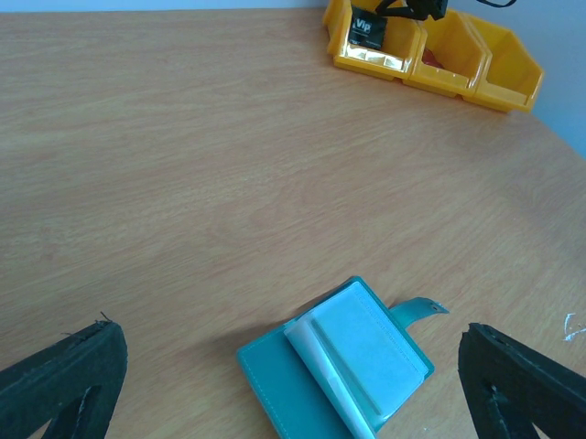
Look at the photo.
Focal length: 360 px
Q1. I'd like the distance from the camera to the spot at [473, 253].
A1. 40.9 cm

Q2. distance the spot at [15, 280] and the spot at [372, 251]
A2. 30.2 cm

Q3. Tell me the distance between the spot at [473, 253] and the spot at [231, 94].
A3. 34.4 cm

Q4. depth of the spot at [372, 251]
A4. 36.6 cm

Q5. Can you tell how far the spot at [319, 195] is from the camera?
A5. 38.9 cm

